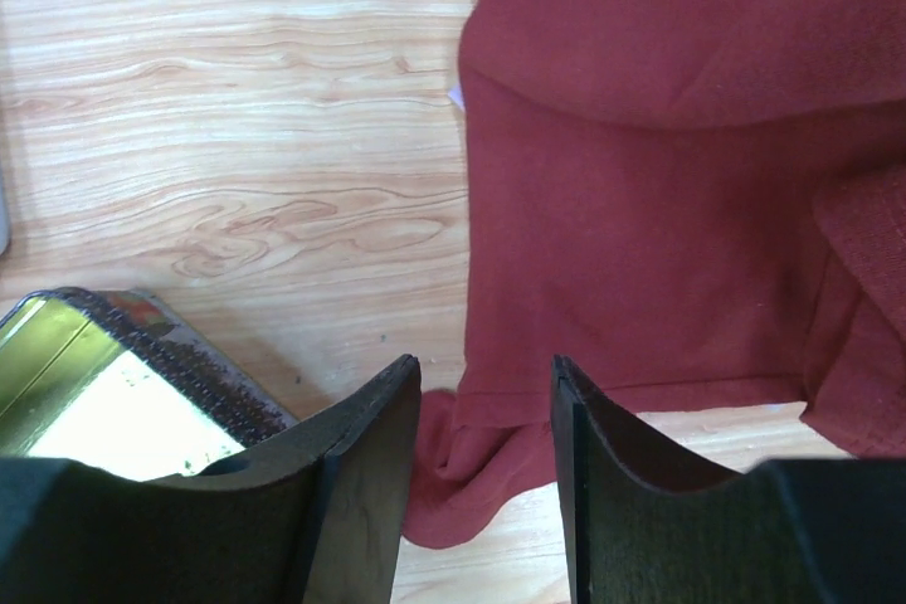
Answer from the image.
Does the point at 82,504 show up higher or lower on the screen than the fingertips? In the photo, the point at 82,504 appears lower than the fingertips.
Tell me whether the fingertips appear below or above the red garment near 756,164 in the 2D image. In the 2D image, the fingertips are below the red garment near 756,164.
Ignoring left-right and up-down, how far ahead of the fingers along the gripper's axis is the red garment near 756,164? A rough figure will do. That'd be 6 cm.
